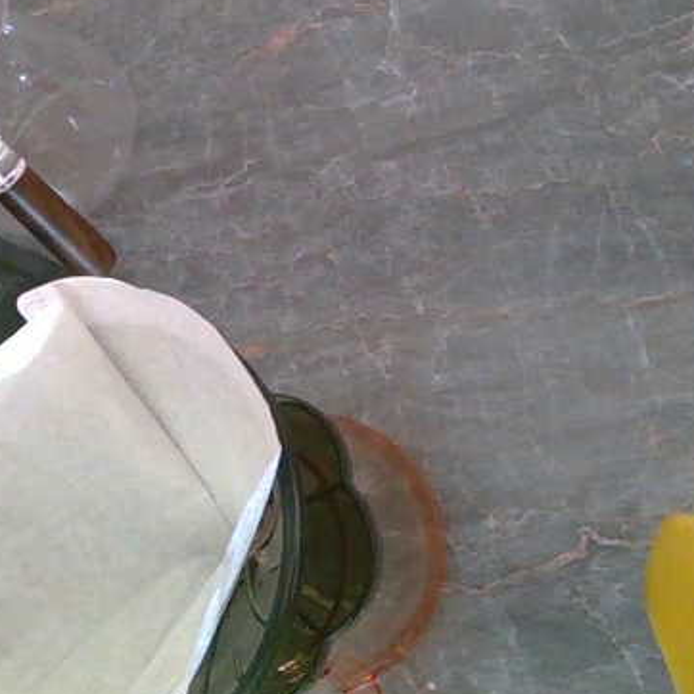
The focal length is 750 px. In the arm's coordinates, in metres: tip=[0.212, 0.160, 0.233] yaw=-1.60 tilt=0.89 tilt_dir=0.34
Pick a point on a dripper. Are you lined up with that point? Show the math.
Dripper: pixel (321, 556)
Spot straight below the gripper: (510, 551)
Error right in the picture ≈ -0.041 m
Error up in the picture ≈ -0.001 m
Picture right, in the arm's axes = (cos(yaw), sin(yaw)) = (cos(-1.60), sin(-1.60)) = (-0.029, -1.000)
Picture up, in the arm's axes = (-sin(yaw), cos(yaw)) = (1.000, -0.029)
Move = error right × picture right + error up × picture up = -0.041 × (-0.029, -1.000) + (-0.001) × (1.000, -0.029) = (0.000, 0.041) m
Goal = tip + move = (0.212, 0.160) + (0.000, 0.041) = (0.212, 0.201) m
Distance to move = √(0.000² + 0.041²) = 0.041 m
Lined up (within 0.02 m)? 0.041 ≥ 0.02, so no
